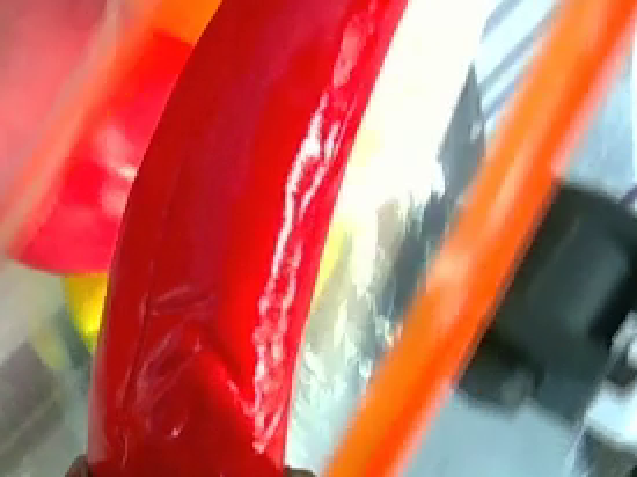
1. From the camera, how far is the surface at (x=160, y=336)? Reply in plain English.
Maybe 4.3 in.
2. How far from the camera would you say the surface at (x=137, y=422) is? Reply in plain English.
4.5 in or so.
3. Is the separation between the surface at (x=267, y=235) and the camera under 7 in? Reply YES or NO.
YES.
